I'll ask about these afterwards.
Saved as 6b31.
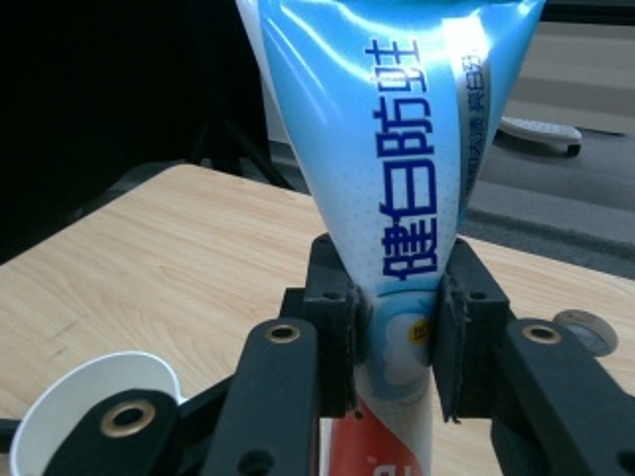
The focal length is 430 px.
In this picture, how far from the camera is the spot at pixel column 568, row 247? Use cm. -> Looks like 131 centimetres.
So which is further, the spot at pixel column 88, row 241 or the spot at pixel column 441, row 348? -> The spot at pixel column 88, row 241 is further away.
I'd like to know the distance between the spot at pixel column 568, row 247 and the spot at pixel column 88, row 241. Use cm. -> Roughly 133 centimetres in a straight line.
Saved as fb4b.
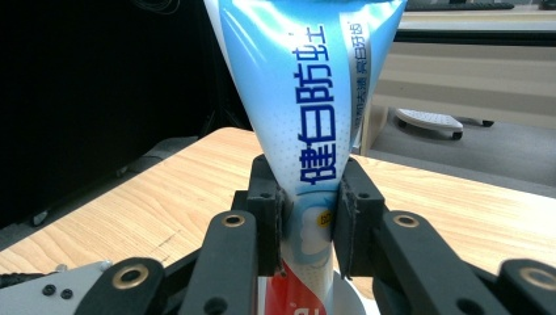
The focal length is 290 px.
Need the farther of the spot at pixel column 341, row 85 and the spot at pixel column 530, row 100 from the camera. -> Probably the spot at pixel column 530, row 100.
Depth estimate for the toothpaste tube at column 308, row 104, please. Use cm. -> It's 8 centimetres away.
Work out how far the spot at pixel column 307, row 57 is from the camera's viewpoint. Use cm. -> Maybe 7 centimetres.
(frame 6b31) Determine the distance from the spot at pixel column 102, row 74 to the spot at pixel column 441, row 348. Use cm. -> Around 163 centimetres, point to point.
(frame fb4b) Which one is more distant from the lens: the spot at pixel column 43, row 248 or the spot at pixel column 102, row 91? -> The farther one is the spot at pixel column 102, row 91.
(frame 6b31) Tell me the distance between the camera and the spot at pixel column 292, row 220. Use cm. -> Maybe 50 centimetres.
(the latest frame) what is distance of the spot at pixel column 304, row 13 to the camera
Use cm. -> The depth is 7 centimetres.
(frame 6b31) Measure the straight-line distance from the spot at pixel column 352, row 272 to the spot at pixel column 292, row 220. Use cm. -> Roughly 42 centimetres.
